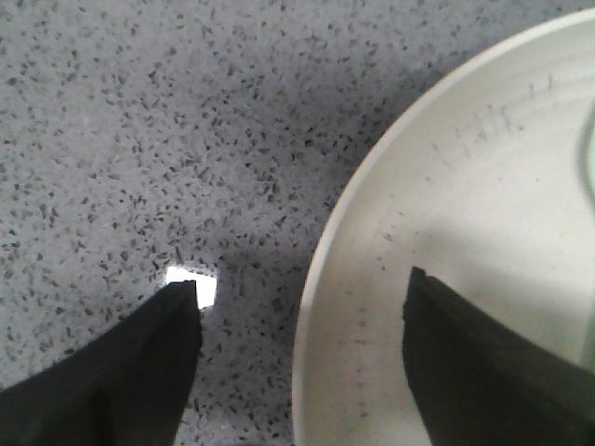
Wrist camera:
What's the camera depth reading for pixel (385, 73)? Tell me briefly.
I'd estimate 14.7cm.
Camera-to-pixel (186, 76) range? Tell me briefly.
It's about 15.2cm away.
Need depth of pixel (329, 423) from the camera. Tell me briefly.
Somewhere near 12.9cm.
